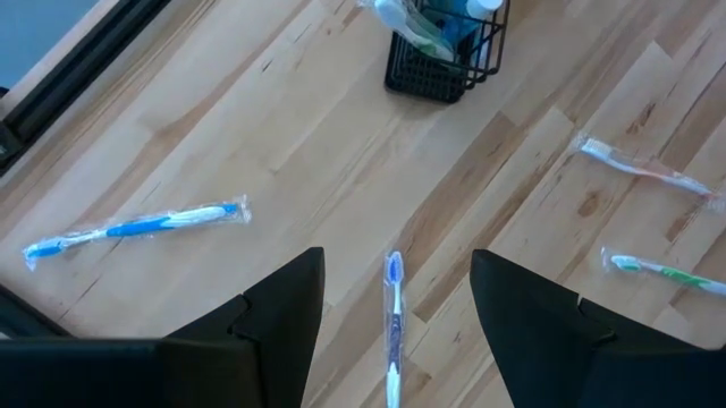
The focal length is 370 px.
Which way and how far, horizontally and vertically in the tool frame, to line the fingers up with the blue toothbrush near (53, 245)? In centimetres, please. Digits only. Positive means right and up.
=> [-29.5, -9.0]
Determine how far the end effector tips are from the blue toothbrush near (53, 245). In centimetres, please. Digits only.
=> 36.9
